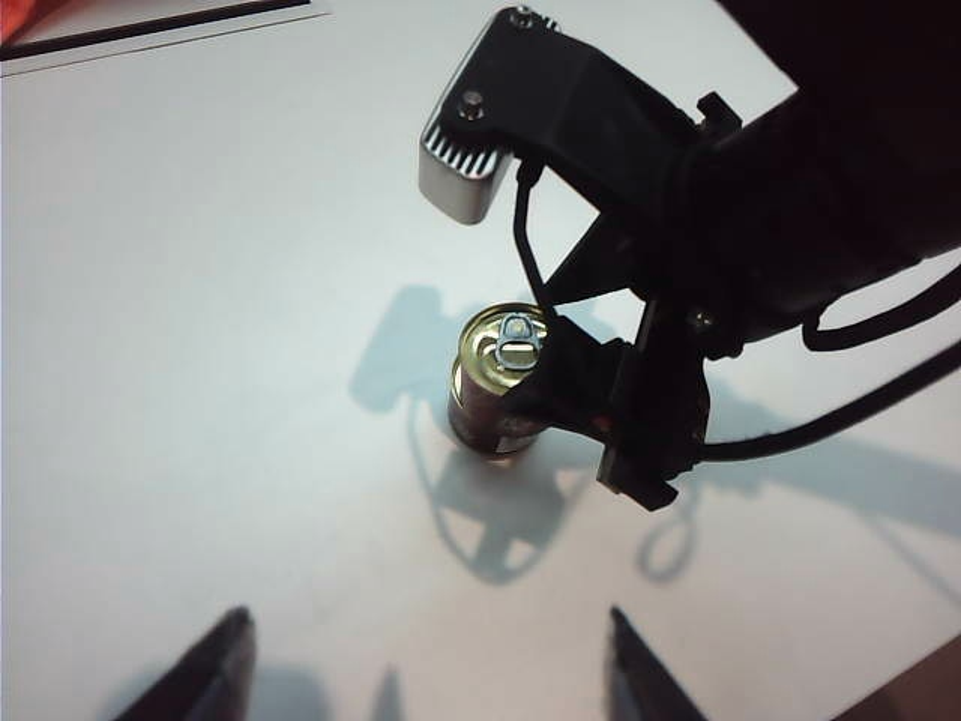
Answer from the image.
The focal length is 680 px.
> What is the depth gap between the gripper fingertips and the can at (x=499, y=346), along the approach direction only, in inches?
8.1 in
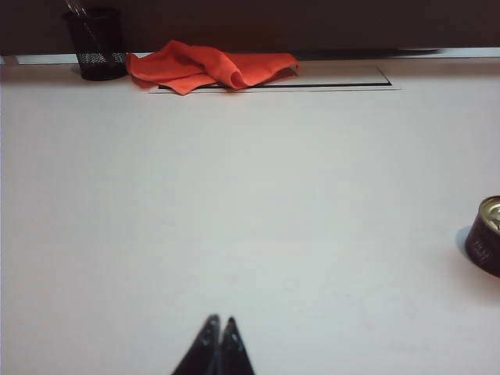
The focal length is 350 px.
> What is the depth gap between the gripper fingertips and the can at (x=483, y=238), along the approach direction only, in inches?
5.7 in
